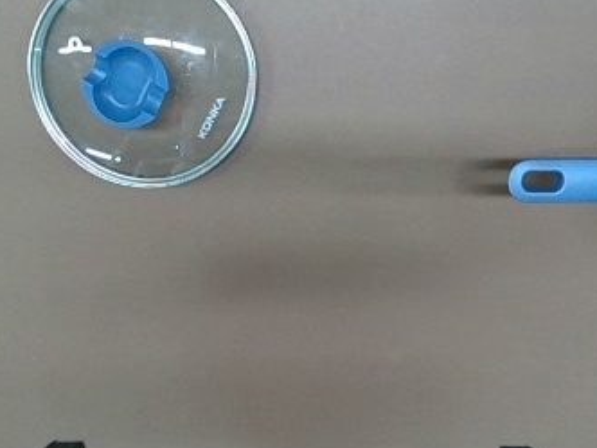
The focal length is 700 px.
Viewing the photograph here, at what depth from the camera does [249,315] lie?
59.2 centimetres

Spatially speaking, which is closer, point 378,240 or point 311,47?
point 311,47

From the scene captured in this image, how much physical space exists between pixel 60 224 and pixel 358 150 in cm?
24.8

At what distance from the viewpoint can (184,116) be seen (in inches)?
21.28

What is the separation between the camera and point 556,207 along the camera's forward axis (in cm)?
55.4

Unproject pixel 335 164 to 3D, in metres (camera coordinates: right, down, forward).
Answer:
(0.030, -0.047, 0.551)

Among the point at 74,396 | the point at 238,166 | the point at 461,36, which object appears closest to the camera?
the point at 461,36

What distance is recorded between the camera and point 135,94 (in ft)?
1.62

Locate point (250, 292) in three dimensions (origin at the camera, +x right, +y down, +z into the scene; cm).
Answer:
(-3.9, 5.6, 58.6)

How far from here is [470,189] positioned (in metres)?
0.55

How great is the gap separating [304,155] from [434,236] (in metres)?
0.12

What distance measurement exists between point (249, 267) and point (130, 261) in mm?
97

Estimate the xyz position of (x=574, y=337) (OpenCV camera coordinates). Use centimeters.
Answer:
(23.6, 9.7, 58.6)

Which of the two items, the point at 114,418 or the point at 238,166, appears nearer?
the point at 238,166

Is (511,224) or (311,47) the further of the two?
(511,224)

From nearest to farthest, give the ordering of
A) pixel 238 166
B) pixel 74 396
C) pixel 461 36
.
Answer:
pixel 461 36 < pixel 238 166 < pixel 74 396

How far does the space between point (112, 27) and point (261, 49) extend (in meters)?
0.11

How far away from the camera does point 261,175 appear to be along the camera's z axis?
21.90 inches

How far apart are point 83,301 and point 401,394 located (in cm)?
28.2

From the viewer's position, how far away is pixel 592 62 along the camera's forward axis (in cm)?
51.9

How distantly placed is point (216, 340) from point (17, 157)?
0.22m

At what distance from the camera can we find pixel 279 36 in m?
0.52

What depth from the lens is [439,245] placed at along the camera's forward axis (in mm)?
567
